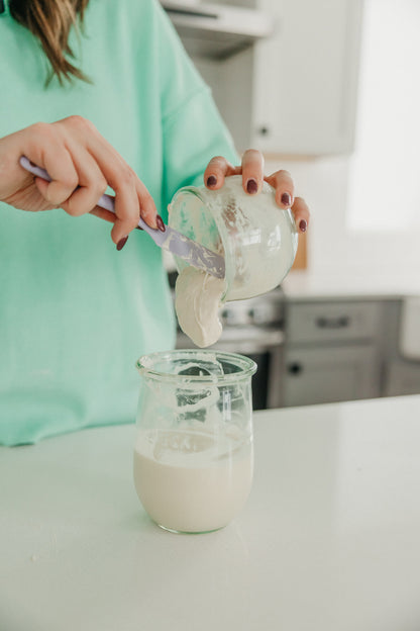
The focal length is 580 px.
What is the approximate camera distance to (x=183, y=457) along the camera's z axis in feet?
1.69

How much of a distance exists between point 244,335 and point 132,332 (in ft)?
4.34

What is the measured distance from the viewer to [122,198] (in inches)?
21.8

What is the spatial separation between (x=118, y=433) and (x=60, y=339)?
0.53 feet

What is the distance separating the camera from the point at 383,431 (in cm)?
79

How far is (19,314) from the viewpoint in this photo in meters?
0.79

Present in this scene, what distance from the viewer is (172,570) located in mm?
452

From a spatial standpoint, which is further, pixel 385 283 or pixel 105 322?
pixel 385 283

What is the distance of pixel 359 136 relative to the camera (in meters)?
3.05

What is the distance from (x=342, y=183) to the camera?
2934 millimetres

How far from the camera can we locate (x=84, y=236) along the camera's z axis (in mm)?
841

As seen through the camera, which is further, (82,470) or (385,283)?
(385,283)

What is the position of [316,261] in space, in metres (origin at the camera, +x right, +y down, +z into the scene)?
(0.54, -0.28, 2.97)

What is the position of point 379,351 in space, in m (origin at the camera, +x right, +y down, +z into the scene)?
(0.70, 0.15, 2.39)

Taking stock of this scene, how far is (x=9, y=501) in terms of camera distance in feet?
1.84

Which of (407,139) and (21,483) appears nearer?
(21,483)

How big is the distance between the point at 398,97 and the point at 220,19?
4.66 ft

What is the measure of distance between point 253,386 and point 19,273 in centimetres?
152

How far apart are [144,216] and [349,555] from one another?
14.0 inches

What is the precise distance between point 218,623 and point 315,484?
254 mm

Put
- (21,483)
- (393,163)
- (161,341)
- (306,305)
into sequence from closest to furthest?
1. (21,483)
2. (161,341)
3. (306,305)
4. (393,163)

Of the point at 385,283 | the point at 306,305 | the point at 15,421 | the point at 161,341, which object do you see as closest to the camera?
the point at 15,421

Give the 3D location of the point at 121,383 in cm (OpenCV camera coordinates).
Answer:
(-13, 10, 86)
